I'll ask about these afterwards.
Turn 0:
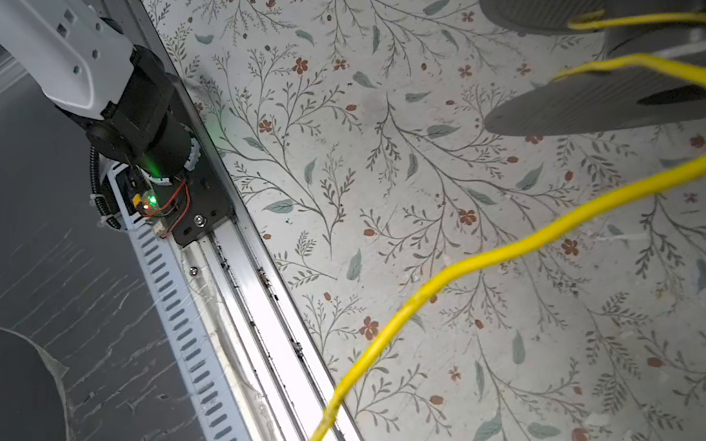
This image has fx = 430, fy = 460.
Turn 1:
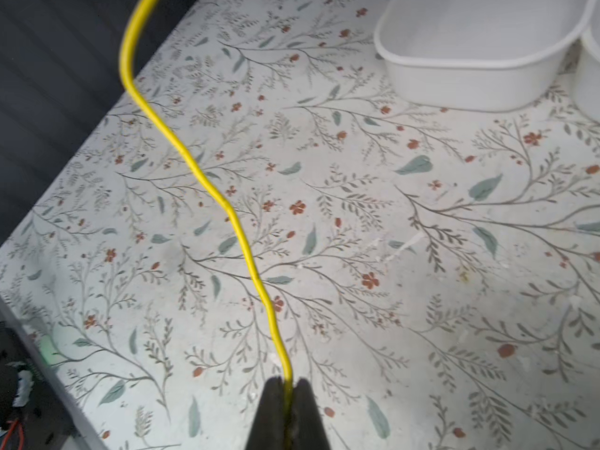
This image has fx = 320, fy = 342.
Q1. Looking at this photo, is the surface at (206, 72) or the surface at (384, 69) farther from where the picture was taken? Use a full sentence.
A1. Depth comparison of the surface at (206, 72) and the surface at (384, 69): the farther is the surface at (206, 72).

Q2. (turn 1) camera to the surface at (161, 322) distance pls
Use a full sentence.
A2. The range from the camera to the surface at (161, 322) is 12.9 inches.

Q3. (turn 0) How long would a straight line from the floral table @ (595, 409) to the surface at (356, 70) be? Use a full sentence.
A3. The vector from the floral table @ (595, 409) to the surface at (356, 70) has a length of 14.6 inches.

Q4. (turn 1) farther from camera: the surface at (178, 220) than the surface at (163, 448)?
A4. yes

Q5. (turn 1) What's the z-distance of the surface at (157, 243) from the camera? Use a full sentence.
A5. In camera coordinates, the surface at (157, 243) has a depth of 14.9 inches.

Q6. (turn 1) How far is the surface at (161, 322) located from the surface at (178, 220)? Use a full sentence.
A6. The 3D distance between the surface at (161, 322) and the surface at (178, 220) comes to 4.5 inches.

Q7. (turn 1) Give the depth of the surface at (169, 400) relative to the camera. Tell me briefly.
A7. The camera depth at the surface at (169, 400) is 11.4 inches.

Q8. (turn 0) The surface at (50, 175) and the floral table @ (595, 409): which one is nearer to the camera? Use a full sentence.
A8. Between the surface at (50, 175) and the floral table @ (595, 409), the one more in the foreground is the floral table @ (595, 409).

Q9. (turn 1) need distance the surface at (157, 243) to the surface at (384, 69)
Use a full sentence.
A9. From the surface at (157, 243) to the surface at (384, 69) it is 13.1 inches.

